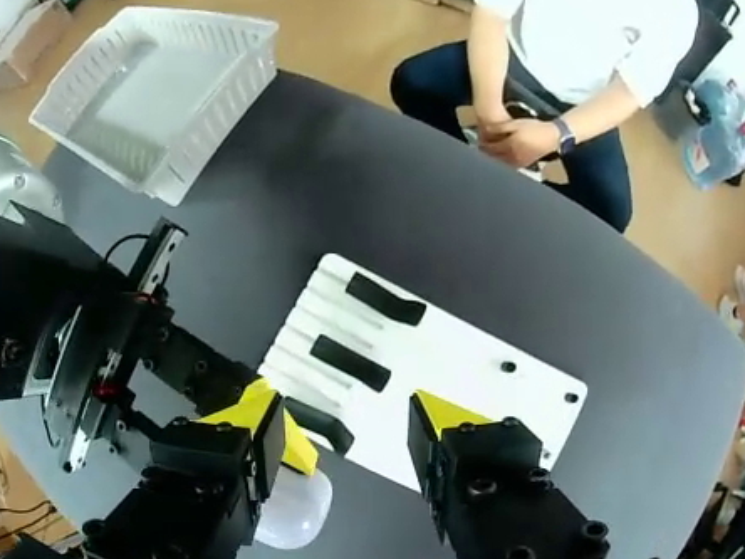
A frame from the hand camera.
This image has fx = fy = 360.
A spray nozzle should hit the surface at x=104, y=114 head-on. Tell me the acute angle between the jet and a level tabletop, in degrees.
88 deg
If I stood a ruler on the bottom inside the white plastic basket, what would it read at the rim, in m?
0.078m
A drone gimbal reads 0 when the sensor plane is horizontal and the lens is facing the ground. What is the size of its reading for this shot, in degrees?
13 deg
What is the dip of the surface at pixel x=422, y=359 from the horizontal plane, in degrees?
0 deg
